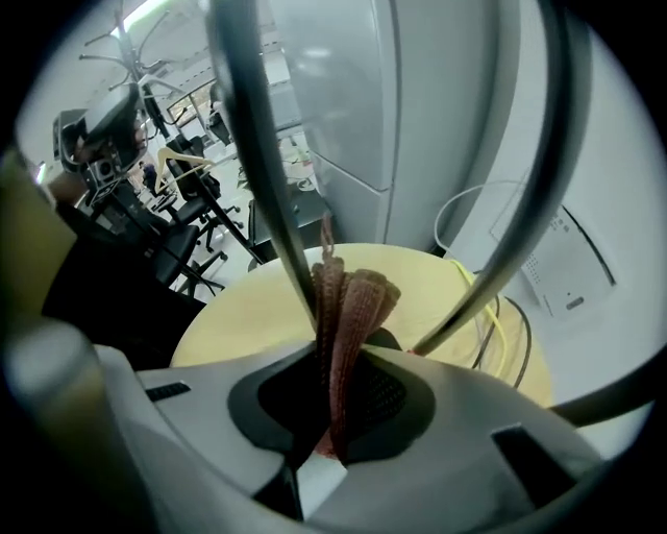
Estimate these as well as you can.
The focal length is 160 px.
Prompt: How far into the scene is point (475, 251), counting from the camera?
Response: 16.8 inches

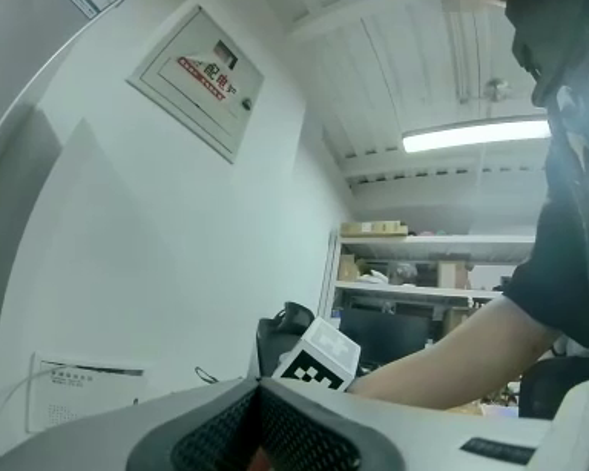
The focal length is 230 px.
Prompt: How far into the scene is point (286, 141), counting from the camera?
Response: 48.1 inches

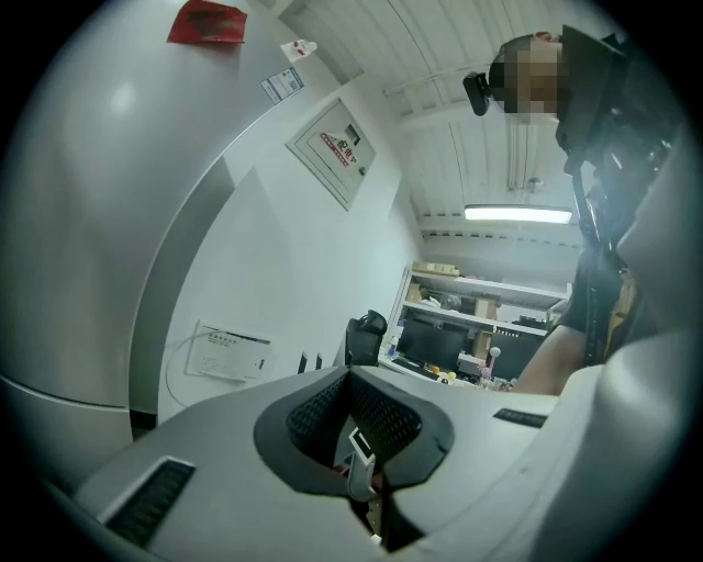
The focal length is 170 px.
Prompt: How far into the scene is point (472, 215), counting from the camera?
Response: 59.1 inches

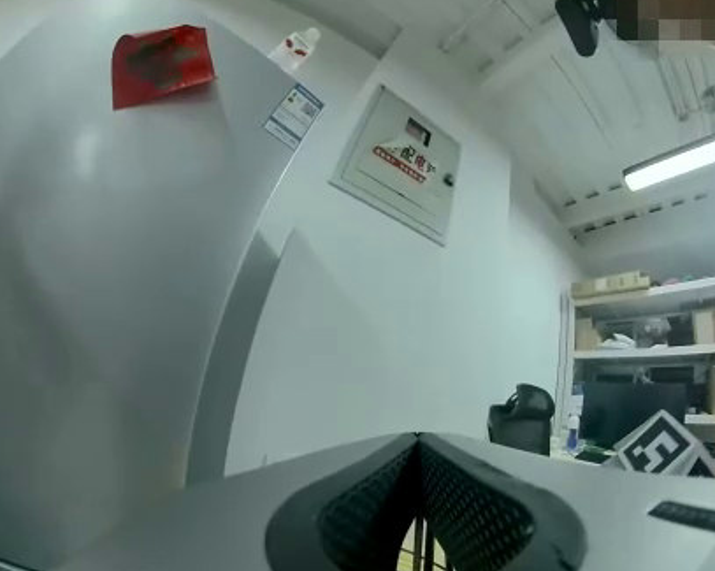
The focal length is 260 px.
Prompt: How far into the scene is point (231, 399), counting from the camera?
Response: 23.9 inches

